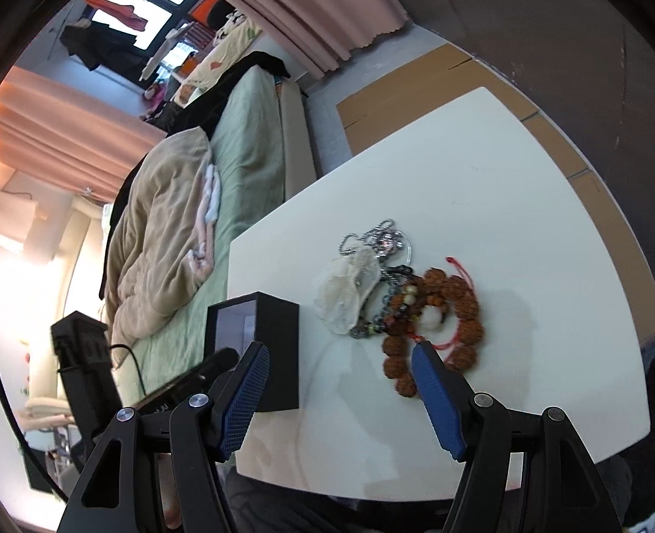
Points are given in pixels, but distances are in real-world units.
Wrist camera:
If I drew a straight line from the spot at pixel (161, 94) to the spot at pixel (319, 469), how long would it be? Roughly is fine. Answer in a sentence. A string stretched from the spot at pixel (161, 94) to the spot at pixel (319, 469) would measure 111 inches.
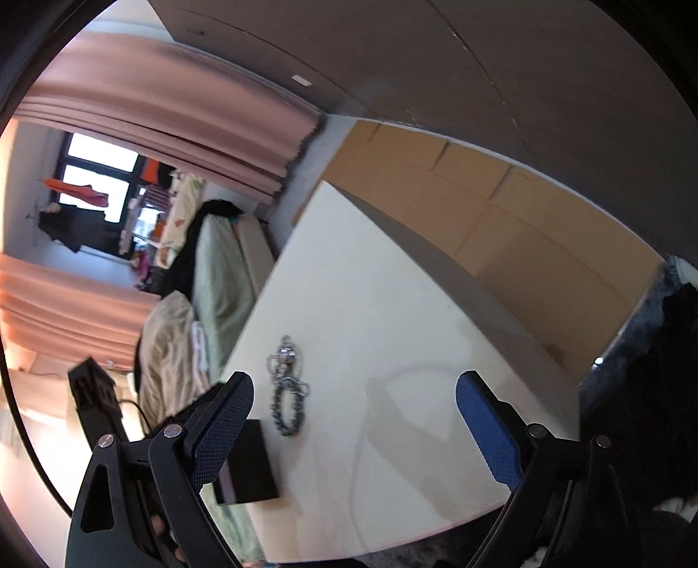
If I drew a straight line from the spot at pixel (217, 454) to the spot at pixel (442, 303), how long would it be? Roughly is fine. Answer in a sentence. A string stretched from the spot at pixel (217, 454) to the spot at pixel (442, 303) would measure 6 inches.
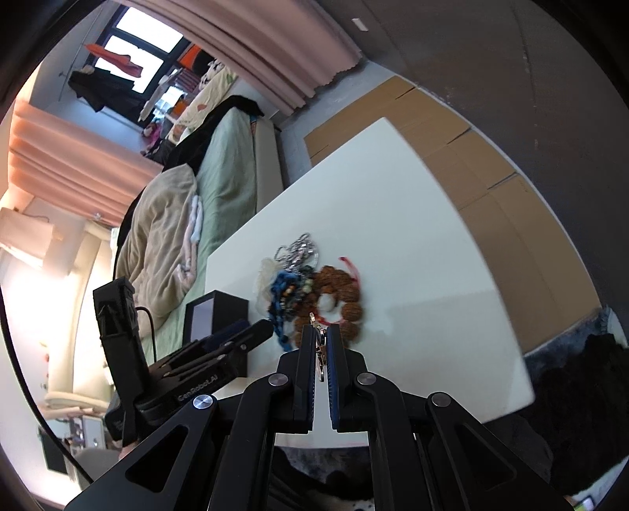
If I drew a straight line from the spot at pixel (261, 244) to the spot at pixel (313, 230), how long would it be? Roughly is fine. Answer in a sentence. A string stretched from the spot at pixel (261, 244) to the spot at pixel (313, 230) would measure 4 inches.
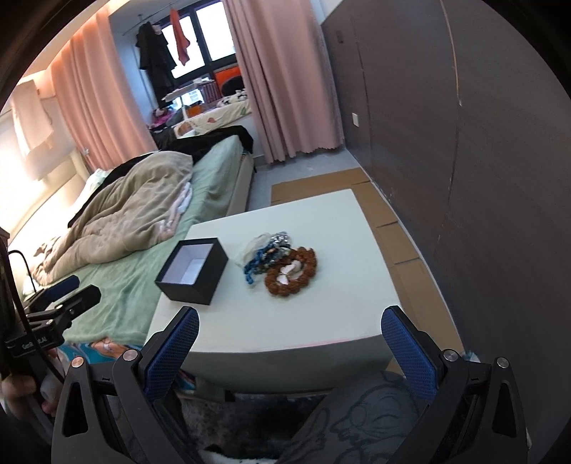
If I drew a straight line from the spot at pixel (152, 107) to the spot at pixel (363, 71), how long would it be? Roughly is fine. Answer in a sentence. A string stretched from the spot at pixel (152, 107) to the spot at pixel (363, 71) would measure 103 inches.
